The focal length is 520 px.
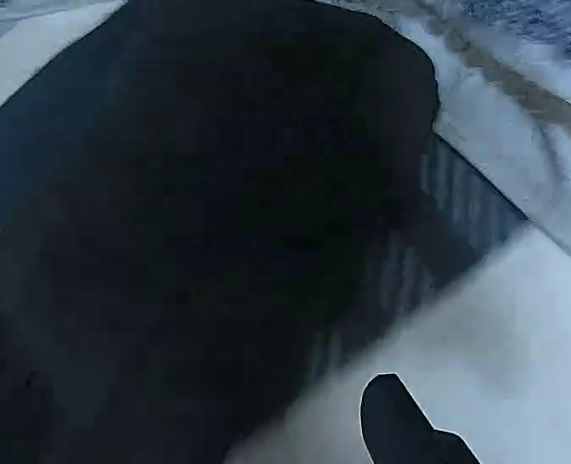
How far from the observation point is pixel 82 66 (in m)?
0.288

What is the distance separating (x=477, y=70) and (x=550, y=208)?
0.061m

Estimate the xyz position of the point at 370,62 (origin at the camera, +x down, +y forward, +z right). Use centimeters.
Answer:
(-7.3, 21.8, 3.9)

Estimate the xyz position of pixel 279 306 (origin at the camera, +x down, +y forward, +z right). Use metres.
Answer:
(0.027, 0.189, -0.002)

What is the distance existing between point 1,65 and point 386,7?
28.2cm

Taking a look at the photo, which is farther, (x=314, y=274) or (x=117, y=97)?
(x=117, y=97)

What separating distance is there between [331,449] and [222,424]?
4.1 centimetres

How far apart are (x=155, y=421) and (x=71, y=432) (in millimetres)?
39

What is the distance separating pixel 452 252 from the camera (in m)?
0.178

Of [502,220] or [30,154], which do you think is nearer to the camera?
[502,220]

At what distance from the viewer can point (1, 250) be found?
244 mm

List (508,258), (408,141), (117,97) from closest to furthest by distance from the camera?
(508,258)
(408,141)
(117,97)

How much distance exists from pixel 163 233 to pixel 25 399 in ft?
0.319

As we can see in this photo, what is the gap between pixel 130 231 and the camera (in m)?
0.222

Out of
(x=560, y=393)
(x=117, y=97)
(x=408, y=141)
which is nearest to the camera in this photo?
(x=560, y=393)

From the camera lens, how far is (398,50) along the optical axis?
21.5 centimetres

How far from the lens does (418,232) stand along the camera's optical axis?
0.606 feet

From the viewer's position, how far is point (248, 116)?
228 mm

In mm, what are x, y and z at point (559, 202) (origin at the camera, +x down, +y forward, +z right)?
(-10, 170, 99)

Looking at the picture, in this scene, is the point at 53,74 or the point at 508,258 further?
the point at 53,74

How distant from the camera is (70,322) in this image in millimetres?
210

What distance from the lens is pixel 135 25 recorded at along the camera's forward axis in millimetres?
286

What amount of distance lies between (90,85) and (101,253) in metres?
0.114
